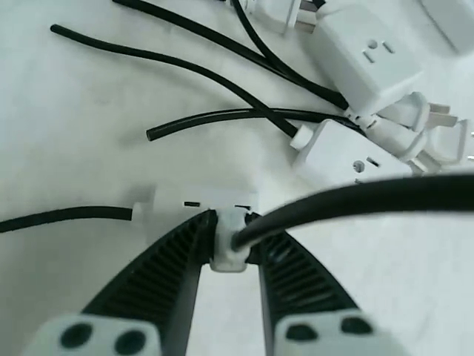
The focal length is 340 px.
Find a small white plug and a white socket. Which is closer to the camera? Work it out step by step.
Small white plug: pixel (228, 249), depth ≈ 11.8 cm
White socket: pixel (197, 202), depth ≈ 14.5 cm
Compare the depths: 11.8 < 14.5
Closer to the camera: small white plug
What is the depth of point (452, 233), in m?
0.17
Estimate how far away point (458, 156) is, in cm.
17.7
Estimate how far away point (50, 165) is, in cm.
15.1
